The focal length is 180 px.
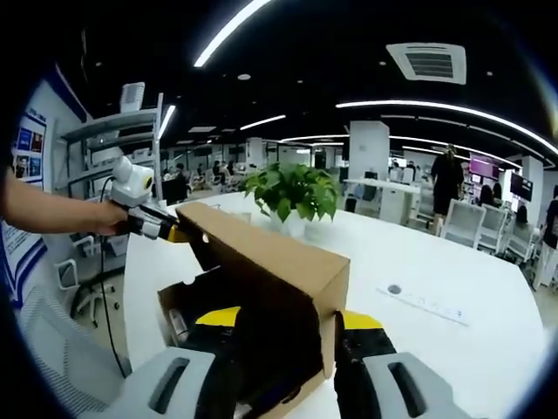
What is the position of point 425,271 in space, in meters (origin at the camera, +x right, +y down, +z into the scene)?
(0.454, 0.157, 0.470)

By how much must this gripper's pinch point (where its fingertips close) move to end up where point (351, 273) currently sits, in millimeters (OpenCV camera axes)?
(177, 89, 375)

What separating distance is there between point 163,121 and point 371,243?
198.39 inches

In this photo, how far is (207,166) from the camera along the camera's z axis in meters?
5.824

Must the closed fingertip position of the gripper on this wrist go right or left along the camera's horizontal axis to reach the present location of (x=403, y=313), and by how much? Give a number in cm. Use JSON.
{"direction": "right", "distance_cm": 25.5}

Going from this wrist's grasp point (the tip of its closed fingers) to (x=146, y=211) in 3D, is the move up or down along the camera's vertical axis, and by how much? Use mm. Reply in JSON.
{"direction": "up", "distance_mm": 80}

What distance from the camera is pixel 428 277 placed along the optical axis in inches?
17.30

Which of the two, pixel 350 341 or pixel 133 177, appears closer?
pixel 350 341

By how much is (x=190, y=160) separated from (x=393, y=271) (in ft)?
22.240

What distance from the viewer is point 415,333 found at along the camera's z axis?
26.6 cm

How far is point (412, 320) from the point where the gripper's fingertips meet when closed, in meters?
0.358

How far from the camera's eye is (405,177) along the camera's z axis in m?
4.463

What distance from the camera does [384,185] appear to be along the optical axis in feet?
9.279

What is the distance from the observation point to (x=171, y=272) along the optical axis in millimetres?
478

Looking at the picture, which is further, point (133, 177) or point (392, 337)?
point (392, 337)

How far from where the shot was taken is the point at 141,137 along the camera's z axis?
2.275 metres

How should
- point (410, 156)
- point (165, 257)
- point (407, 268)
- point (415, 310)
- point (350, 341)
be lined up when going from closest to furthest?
1. point (350, 341)
2. point (415, 310)
3. point (407, 268)
4. point (165, 257)
5. point (410, 156)

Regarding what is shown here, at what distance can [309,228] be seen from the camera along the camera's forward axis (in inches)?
33.70

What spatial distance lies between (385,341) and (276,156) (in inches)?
247.35

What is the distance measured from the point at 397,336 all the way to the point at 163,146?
7287mm

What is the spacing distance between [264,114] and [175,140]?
10.943ft

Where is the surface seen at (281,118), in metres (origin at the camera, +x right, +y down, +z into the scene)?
(-0.183, -3.211, 4.938)

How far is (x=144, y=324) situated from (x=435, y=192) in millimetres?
3012

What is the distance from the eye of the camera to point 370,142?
4.779 metres

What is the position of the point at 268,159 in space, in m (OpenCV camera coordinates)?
(-0.614, -2.185, 5.929)

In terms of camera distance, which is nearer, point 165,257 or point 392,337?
point 392,337

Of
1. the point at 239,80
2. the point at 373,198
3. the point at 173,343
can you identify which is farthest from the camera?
the point at 373,198
